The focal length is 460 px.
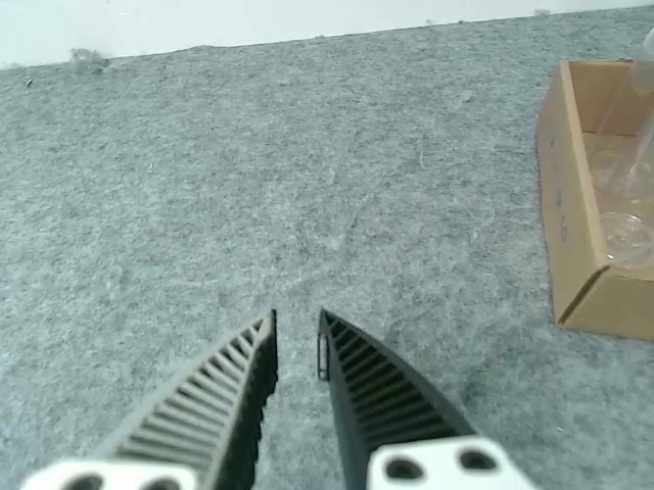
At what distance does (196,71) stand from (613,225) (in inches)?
13.62

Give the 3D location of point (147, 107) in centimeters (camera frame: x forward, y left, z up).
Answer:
(37.3, 14.4, 11.5)

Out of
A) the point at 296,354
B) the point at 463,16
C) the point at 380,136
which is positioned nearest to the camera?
the point at 296,354

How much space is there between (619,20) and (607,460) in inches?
15.46

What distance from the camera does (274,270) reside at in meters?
0.255

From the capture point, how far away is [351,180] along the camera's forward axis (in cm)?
29.9

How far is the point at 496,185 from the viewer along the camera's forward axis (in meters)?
0.284

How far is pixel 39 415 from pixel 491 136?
0.311 m

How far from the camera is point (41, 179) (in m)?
0.336

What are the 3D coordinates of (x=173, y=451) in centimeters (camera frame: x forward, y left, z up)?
(7.9, 2.6, -3.4)

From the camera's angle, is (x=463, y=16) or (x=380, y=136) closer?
(x=380, y=136)

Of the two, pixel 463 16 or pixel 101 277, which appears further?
pixel 463 16

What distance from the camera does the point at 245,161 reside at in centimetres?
32.1

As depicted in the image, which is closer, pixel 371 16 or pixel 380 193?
pixel 380 193

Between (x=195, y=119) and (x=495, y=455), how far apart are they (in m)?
0.344

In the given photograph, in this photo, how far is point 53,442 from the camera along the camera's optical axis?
21.5 centimetres

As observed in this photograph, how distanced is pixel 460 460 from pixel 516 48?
0.401 meters

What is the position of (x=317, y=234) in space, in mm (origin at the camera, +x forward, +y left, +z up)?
(273, 5, 9)

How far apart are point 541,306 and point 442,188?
0.311 feet

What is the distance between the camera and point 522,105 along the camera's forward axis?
0.336 metres

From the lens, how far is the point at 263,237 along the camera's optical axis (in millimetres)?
272

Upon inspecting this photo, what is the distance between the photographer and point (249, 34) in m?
0.469

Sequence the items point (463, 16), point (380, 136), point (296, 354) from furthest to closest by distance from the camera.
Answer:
point (463, 16) → point (380, 136) → point (296, 354)
